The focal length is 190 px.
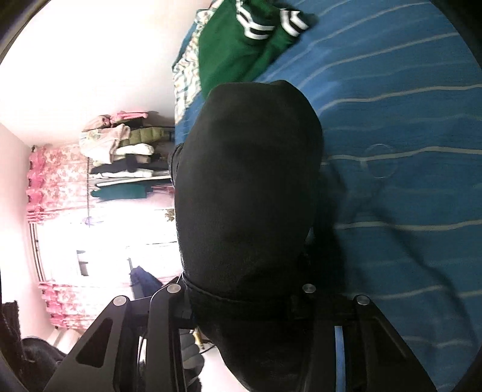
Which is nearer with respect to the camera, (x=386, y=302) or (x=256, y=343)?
(x=256, y=343)

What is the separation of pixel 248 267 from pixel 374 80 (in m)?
0.220

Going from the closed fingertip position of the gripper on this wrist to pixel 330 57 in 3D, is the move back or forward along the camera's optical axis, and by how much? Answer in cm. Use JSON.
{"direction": "forward", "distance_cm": 3.7}

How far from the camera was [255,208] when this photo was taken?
2.86 inches

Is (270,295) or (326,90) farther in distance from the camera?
(326,90)

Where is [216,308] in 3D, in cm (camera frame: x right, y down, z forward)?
(-1.2, 4.8, 7.3)

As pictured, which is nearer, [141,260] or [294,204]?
[294,204]

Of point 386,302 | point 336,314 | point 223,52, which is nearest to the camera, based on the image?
point 336,314

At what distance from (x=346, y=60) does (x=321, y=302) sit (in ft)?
0.827

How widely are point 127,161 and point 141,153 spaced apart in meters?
0.162

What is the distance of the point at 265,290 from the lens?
76 millimetres

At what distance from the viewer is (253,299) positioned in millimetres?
73

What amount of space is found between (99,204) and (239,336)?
2.072 meters

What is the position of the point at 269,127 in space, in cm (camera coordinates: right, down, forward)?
(1.2, -3.3, 7.6)

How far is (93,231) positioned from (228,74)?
206.5 cm

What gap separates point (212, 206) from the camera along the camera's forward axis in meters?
0.075

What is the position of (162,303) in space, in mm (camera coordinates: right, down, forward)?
(-36, 45, 68)

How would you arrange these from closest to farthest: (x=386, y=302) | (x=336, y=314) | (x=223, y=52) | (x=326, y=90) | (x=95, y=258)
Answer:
(x=336, y=314) < (x=386, y=302) < (x=326, y=90) < (x=223, y=52) < (x=95, y=258)

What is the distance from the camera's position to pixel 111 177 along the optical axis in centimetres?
136.7

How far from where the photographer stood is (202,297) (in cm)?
7.4

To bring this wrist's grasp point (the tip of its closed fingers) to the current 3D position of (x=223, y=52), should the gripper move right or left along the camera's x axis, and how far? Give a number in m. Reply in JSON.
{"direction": "left", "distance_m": 0.042}

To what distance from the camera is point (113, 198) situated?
1.446m

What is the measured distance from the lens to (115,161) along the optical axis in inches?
53.76

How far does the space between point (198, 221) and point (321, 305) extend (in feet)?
0.222

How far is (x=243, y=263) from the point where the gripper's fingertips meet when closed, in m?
0.058

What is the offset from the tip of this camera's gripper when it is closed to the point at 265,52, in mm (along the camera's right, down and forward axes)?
(38, -302, 113)

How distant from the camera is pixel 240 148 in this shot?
0.073m
